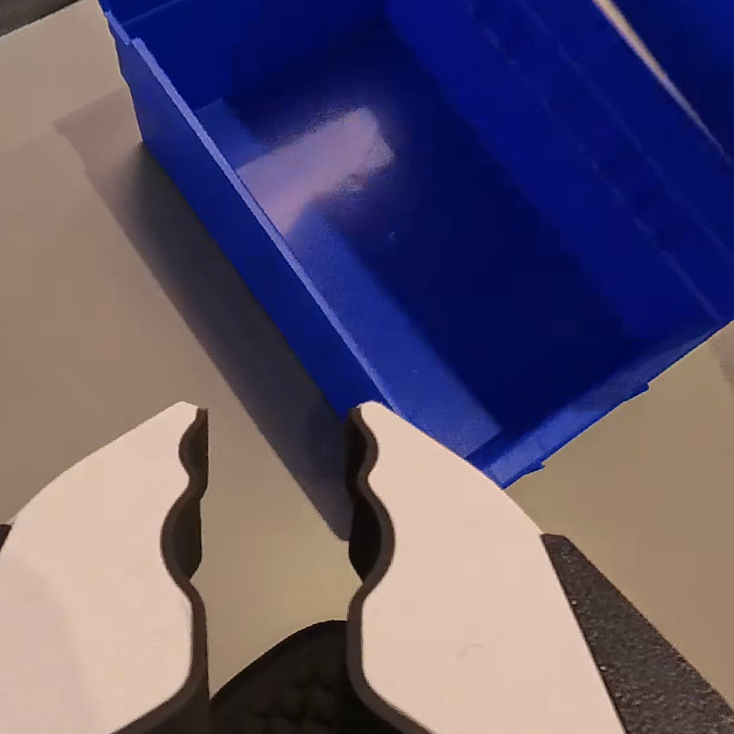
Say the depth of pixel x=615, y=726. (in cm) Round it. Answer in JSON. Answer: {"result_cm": 7}
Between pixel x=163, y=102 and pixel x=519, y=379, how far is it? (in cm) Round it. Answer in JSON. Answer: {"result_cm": 24}
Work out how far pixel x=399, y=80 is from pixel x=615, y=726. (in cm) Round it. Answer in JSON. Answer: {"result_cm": 45}
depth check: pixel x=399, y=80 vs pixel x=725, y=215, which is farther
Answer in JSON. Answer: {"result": "pixel x=399, y=80"}
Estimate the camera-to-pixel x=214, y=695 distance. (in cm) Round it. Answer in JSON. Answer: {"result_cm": 31}
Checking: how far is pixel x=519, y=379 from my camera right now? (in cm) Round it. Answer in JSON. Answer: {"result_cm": 42}
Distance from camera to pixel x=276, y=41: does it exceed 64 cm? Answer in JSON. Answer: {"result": false}
